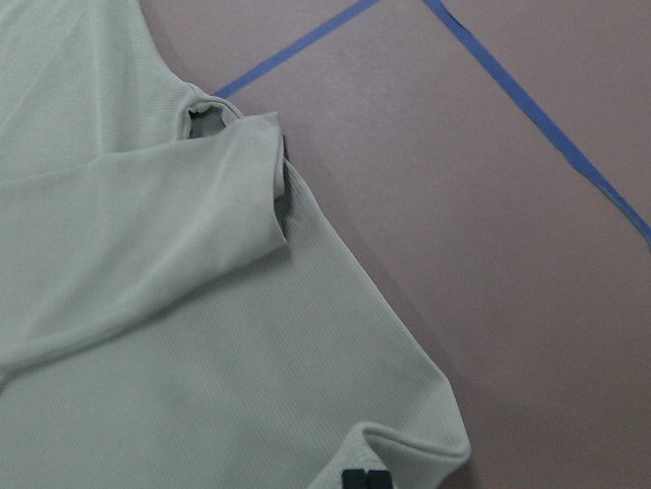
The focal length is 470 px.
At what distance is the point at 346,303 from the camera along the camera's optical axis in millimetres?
288

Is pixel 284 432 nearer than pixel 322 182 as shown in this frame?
Yes

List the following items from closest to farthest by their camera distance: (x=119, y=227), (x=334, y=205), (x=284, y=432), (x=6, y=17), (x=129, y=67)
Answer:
(x=284, y=432) < (x=334, y=205) < (x=119, y=227) < (x=129, y=67) < (x=6, y=17)

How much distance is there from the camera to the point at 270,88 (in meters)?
0.35

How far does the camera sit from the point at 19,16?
43.7 cm

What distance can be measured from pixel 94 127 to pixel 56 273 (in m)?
0.12

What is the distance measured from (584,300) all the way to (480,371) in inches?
2.76

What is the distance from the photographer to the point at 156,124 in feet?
1.16

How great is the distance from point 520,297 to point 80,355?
11.01 inches

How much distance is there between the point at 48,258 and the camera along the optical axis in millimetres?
339

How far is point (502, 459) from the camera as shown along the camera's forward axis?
246 mm

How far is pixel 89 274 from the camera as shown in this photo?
0.33m

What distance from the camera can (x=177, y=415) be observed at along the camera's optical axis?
28.3 centimetres

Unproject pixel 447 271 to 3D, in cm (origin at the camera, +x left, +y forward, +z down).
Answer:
(-7.2, 28.2, 1.7)

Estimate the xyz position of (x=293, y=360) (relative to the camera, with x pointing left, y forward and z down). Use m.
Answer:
(0.020, 0.283, 0.070)

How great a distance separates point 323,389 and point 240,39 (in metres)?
0.27

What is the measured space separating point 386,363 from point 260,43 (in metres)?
0.26

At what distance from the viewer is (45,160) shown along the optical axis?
37.1cm

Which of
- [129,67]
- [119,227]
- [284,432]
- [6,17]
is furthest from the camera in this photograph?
[6,17]

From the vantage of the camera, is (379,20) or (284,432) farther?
(379,20)

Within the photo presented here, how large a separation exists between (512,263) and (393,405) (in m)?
0.11

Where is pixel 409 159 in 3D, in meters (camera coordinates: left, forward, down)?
(-0.054, 0.309, -0.055)

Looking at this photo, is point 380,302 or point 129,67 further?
point 129,67
